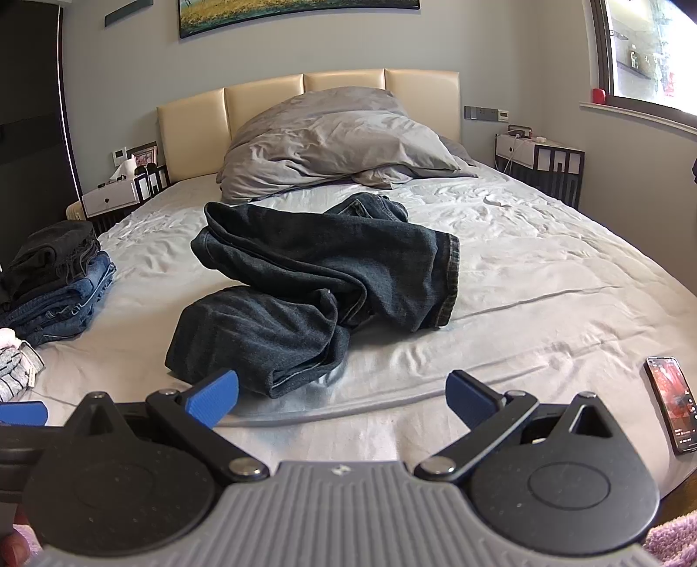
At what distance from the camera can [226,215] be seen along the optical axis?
1.358ft

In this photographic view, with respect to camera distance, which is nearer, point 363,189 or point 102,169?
point 363,189

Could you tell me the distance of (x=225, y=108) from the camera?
1.583 m

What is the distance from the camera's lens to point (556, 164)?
1464 mm

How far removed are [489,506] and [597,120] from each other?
2083 mm

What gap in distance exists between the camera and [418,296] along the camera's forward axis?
39.8 cm

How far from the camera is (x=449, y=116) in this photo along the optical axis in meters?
1.687

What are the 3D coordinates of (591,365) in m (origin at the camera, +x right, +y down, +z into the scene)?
(0.316, 0.091, 0.320)

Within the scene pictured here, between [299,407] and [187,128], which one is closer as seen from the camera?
[299,407]

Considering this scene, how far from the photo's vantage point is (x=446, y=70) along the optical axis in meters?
1.590

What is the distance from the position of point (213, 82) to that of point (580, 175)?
7.482 ft

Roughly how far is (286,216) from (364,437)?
27.8cm

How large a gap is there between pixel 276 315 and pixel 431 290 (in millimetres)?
193

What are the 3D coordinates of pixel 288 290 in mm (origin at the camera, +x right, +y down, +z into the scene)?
(-64, -4, 373)

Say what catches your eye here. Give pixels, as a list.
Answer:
- phone (671, 404)

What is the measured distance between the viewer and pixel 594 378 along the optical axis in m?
0.302

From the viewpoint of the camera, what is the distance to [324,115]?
1201 mm

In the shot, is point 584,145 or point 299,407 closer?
point 299,407
